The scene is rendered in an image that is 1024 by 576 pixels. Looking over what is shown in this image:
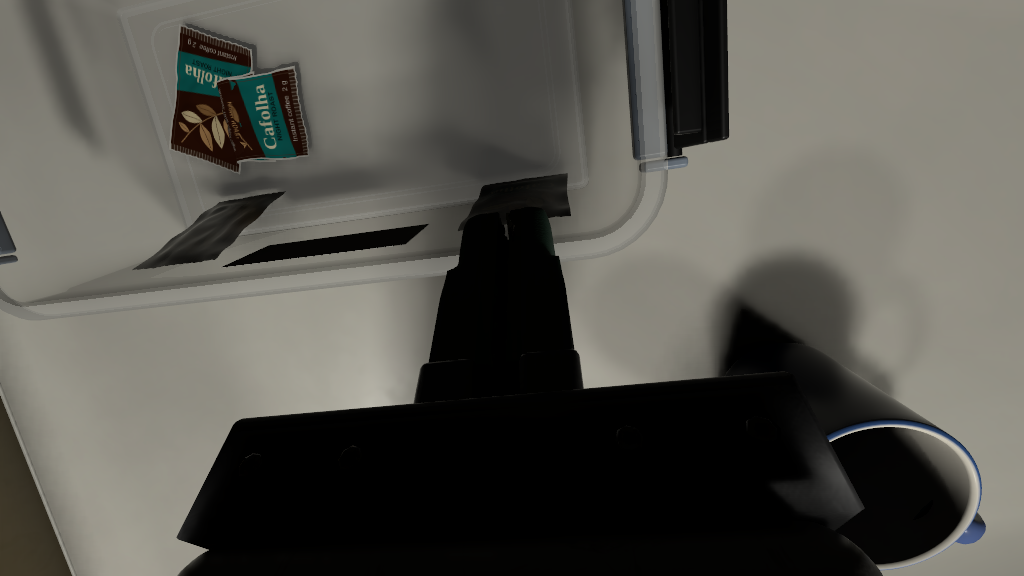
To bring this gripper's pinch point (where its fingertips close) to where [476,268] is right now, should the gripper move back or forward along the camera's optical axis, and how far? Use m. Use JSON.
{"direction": "back", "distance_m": 0.030}

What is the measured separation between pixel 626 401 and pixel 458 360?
34 millimetres

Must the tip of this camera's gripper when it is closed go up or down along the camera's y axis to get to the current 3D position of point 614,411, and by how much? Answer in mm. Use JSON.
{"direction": "down", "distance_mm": 28}

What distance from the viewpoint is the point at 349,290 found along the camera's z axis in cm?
30.1

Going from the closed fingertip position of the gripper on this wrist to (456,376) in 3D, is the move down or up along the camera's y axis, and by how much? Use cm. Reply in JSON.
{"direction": "down", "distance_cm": 2.6}

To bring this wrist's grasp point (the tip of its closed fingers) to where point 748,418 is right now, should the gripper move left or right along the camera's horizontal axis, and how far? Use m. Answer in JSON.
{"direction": "right", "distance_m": 0.032}

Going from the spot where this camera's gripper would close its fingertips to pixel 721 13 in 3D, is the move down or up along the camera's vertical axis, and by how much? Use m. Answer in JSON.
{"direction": "up", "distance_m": 0.073}

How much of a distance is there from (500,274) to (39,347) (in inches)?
18.72

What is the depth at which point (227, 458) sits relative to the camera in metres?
0.07

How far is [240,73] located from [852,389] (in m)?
0.39

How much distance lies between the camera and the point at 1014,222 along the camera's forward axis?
23.4 cm

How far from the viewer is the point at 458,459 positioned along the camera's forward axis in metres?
0.06

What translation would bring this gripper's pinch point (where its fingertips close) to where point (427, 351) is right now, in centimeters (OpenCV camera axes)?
(-6.3, 5.6, 17.4)

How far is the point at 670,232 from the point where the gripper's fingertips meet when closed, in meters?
0.16

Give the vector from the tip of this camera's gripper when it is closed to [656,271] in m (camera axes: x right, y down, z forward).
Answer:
(0.092, -0.001, 0.136)

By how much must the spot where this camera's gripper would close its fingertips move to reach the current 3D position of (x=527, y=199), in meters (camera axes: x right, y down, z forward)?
(0.007, -0.036, 0.084)

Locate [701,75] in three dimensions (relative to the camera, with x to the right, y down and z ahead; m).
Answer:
(0.062, -0.070, 0.137)

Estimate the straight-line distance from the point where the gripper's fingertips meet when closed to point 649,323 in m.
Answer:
0.17

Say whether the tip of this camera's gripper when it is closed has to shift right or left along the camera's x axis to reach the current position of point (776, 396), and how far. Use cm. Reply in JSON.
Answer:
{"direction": "right", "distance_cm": 3.7}

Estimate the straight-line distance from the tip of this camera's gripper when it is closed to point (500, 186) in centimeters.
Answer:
12.7
